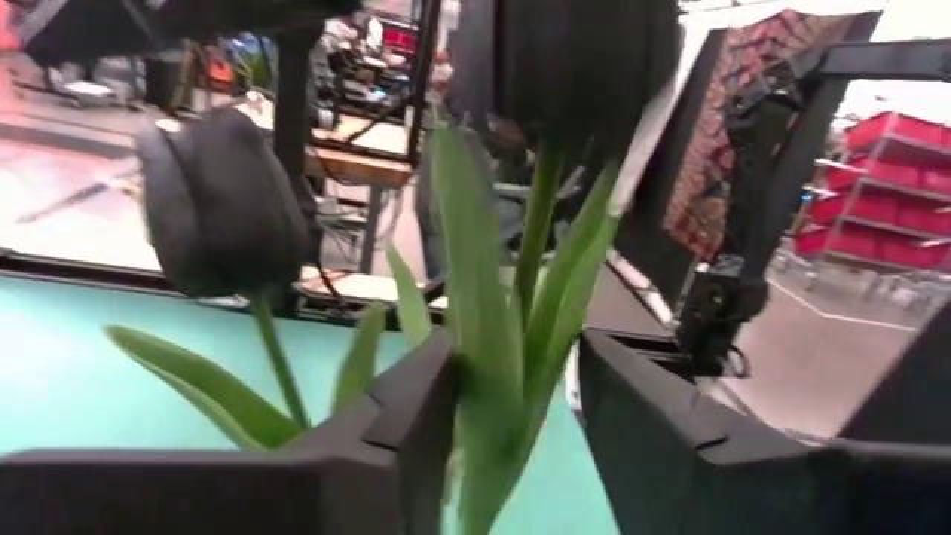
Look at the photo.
Q1. how much sideways and how much vertical for the gripper to target the long green leaf located at <239, 410>
Answer in a sentence.
A1. Move 7.7 cm left and 2.7 cm down.

Q2. is the gripper right of the dark tulip located at <226, 222>
A2. yep

Q3. What is the remaining forward travel for the fingers to reach the long green leaf located at <239, 410>? Tell me briefly.
A3. 1.5 cm more.

Q4. From the wrist camera's point of view, how high or low is the dark tulip located at <226, 222> relative to the gripper's aim? Answer in a sentence.
A4. Offset is 2.9 cm up.

Q5. Robot, how far forward along the tool axis is the dark tulip located at <226, 222> from your fingertips? Tell me briefly.
A5. 0.6 cm forward.

